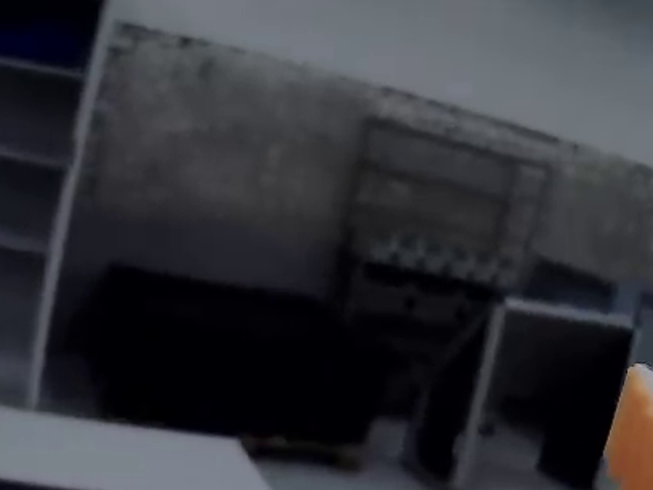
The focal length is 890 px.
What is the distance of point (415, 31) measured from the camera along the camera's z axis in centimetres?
424.3

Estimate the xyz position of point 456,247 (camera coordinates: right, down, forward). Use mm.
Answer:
(661, 11, 4459)

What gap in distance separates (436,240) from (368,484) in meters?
1.507

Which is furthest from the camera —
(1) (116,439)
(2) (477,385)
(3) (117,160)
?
(3) (117,160)

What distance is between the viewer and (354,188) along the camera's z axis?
14.224 feet

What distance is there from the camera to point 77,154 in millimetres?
3128

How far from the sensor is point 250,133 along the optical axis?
4168 millimetres

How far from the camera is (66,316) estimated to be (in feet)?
13.147

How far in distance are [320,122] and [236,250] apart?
738 millimetres

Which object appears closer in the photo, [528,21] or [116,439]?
[116,439]

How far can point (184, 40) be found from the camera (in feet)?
13.049

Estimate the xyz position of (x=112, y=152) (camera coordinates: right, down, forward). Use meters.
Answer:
(-0.983, -0.427, 3.996)

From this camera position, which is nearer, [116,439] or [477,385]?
[116,439]

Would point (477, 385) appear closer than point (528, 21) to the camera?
Yes

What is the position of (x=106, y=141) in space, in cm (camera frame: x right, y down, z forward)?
(-101.1, -47.9, 397.9)

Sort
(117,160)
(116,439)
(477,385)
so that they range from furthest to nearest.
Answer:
(117,160)
(477,385)
(116,439)

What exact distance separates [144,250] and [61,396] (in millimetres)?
892

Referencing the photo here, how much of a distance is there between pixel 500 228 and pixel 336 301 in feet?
3.193

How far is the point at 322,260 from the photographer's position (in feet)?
14.302

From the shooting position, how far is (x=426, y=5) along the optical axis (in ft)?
13.878

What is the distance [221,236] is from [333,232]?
1.815 feet

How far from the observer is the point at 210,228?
418.4 centimetres

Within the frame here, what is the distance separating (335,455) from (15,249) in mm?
1663
